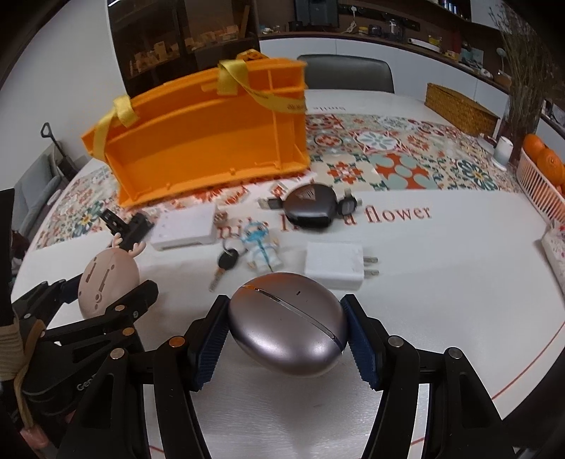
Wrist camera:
Of point <149, 238> and point <405, 322>, the more remote from the camera is point <149, 238>.
The actual distance between point <278, 419> and point <339, 419> is close to 1.7 inches.
Point <339, 419> has a depth from the camera of 4.4 inches.
